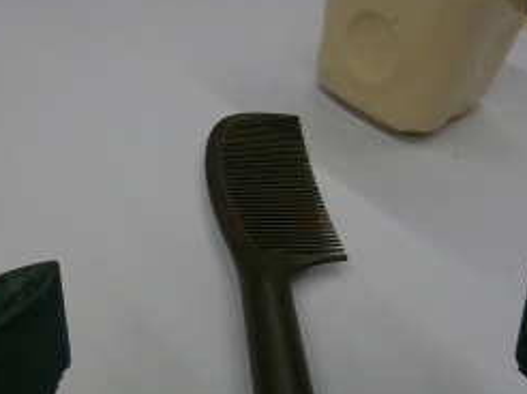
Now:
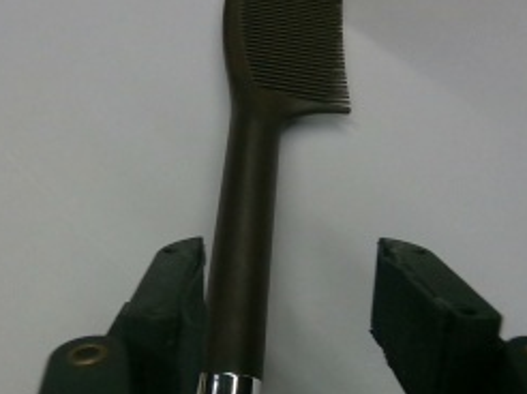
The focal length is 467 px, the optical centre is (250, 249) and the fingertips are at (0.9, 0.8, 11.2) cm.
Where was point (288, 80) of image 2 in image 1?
[282, 237]
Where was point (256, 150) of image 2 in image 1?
[276, 311]
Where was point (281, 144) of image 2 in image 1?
[294, 296]
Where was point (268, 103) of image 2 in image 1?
[273, 262]
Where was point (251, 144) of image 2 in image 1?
[271, 305]
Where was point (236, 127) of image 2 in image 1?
[249, 292]
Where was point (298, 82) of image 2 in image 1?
[293, 237]
